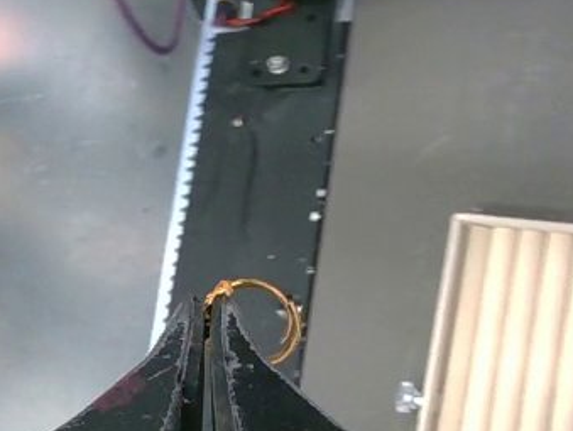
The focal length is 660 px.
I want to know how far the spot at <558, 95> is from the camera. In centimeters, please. approximately 41.2 cm
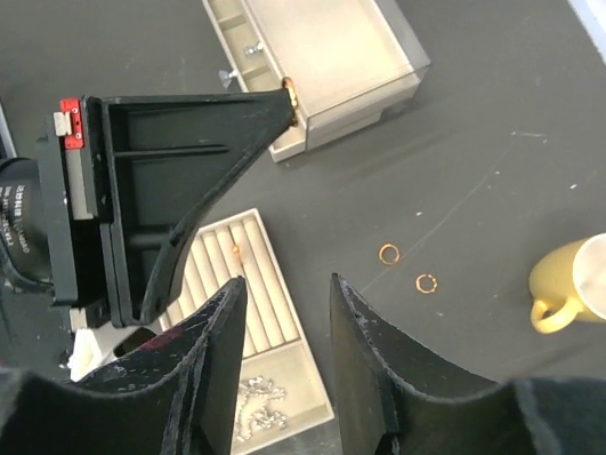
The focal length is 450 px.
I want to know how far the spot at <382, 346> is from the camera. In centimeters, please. approximately 9.0 cm
